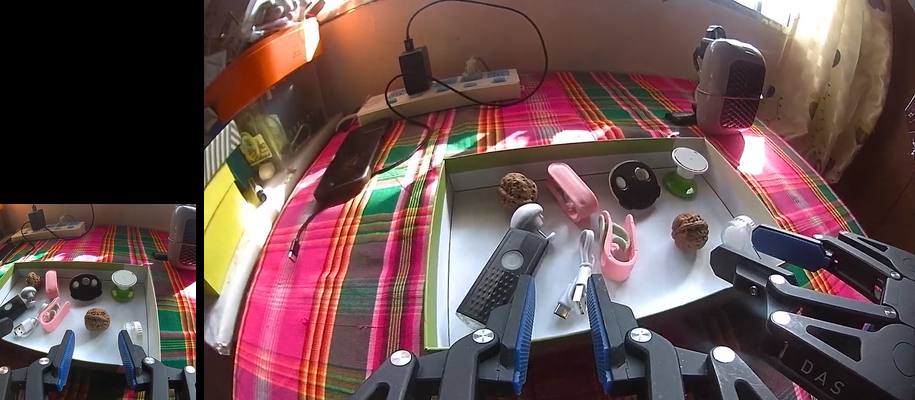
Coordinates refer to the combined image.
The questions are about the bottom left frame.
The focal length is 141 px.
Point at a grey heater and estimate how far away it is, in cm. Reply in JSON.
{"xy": [194, 237], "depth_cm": 19.0}
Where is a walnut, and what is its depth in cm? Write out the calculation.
Position in the image: (97, 322)
Edges: (84, 320), (110, 320)
Apparent size = 110 - 84 = 26 px
True size: about 3.0 cm
Distance = focal length * true size / apparent size = 141 * 3.0 / 26 = 16.3 cm
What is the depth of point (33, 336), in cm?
16.7
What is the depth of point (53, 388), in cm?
6.4
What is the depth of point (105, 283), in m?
0.224
